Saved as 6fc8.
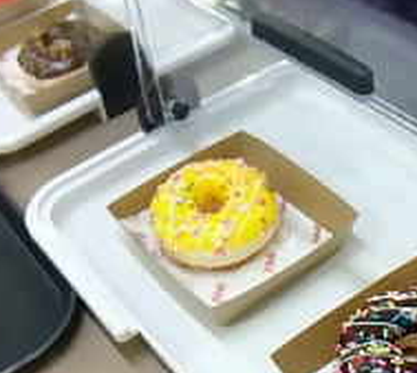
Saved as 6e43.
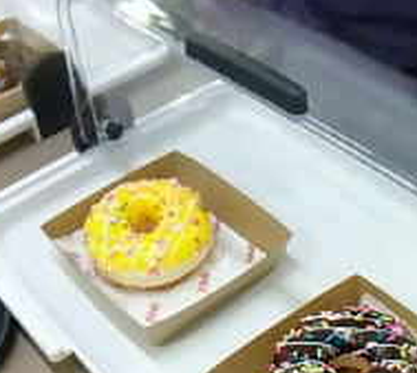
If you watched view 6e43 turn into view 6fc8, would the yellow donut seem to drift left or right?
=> Right.
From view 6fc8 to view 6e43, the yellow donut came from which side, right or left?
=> Right.
